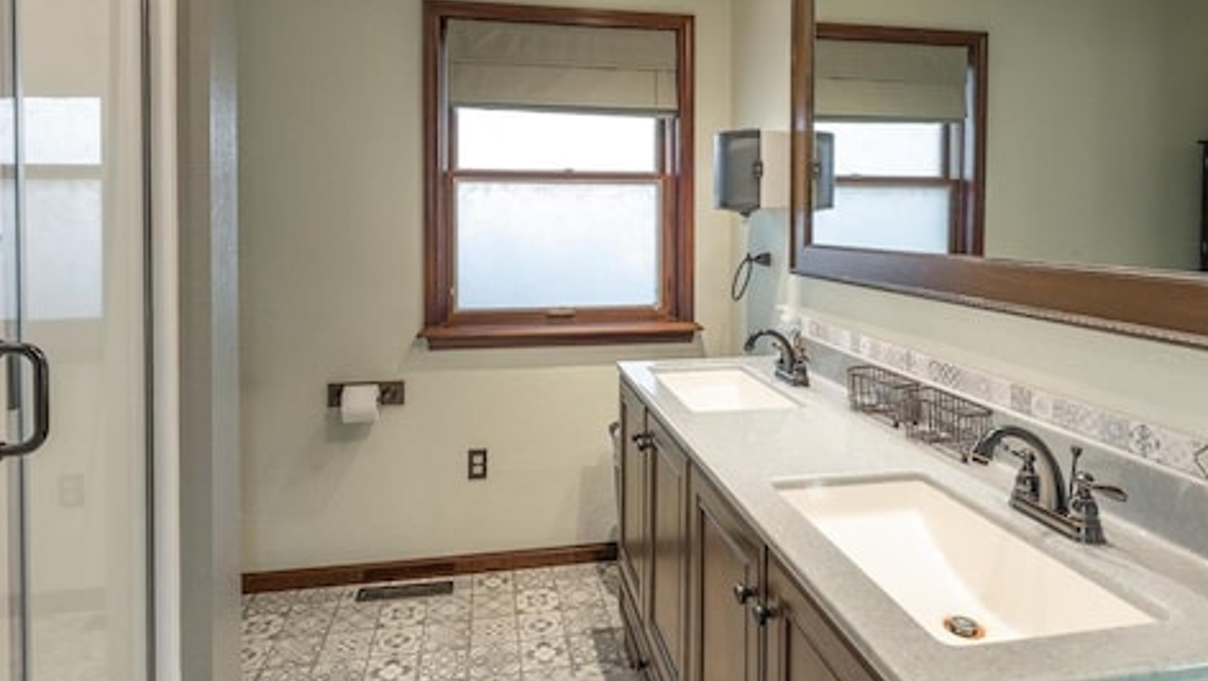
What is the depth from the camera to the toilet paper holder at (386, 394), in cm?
273.8
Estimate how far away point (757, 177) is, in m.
2.44
